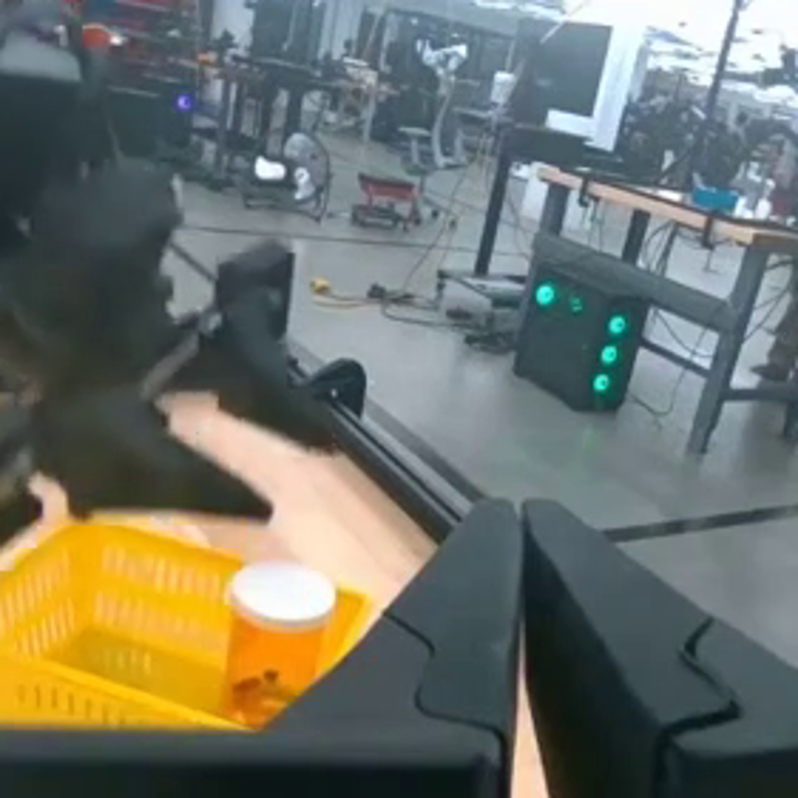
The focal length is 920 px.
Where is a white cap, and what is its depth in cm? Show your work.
Location: (282, 594)
Edge pixels: (228, 597), (333, 597)
Apparent size = 333 − 228 = 105 px
True size ≈ 4.5 cm
Depth = focal length × true size ÷ apparent size = 920 × 4.5 ÷ 105 = 39.4 cm
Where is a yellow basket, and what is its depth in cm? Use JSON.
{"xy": [86, 640], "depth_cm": 44.0}
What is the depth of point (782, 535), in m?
2.997
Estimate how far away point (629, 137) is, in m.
3.622
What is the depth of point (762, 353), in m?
3.944
